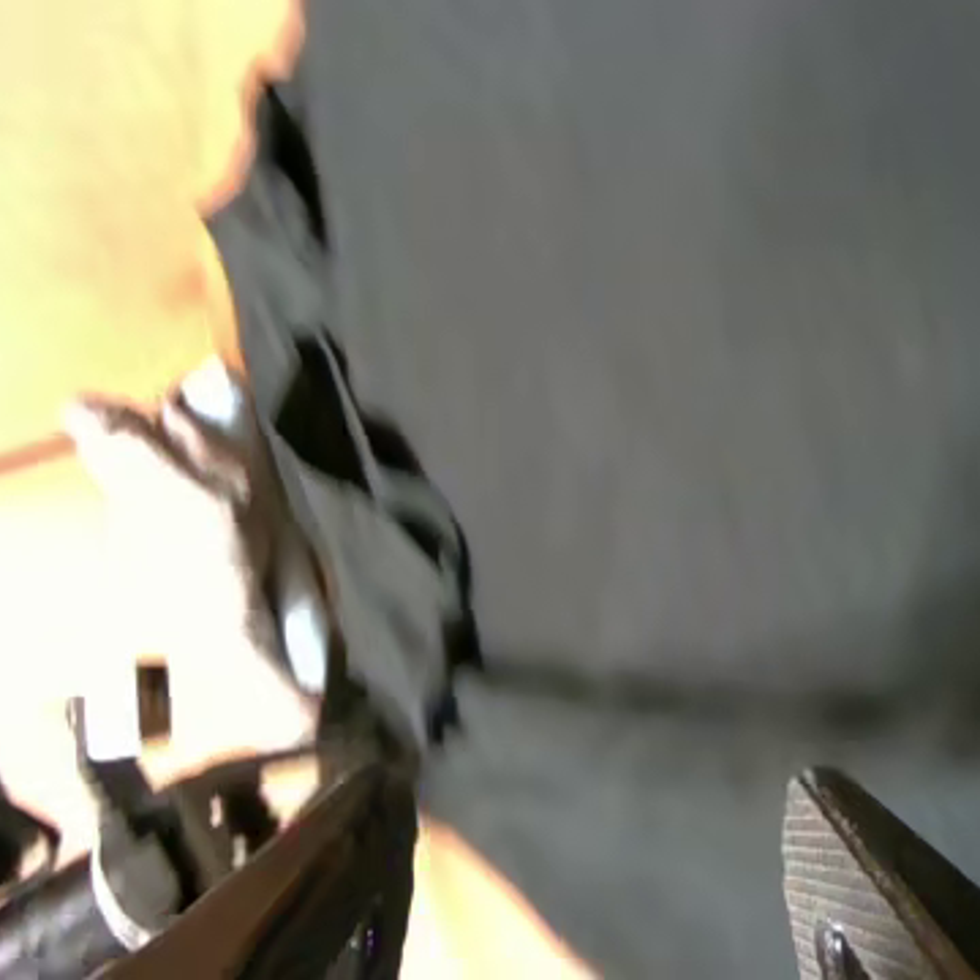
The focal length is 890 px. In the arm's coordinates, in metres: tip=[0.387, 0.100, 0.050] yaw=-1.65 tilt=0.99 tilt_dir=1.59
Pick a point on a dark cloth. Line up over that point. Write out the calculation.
Dark cloth: at (905, 328)
Going straight down, the gripper lands at: (969, 617)
Error right in the picture ≈ -0.020 m
Error up in the picture ≈ 0.037 m
Picture right, in the arm's axes = (cos(yaw), sin(yaw)) = (cos(-1.65), sin(-1.65)) = (-0.079, -0.997)
Picture up, in the arm's axes = (-sin(yaw), cos(yaw)) = (0.997, -0.079)
Move = error right × picture right + error up × picture up = -0.020 × (-0.079, -0.997) + 0.037 × (0.997, -0.079) = (0.038, 0.017) m
Target = tip + move = (0.387, 0.100) + (0.038, 0.017) = (0.425, 0.117) m
Length of the move = √(0.038² + 0.017²) = 0.042 m
Already lined up (within 0.02 m)? 0.042 ≥ 0.02, so no
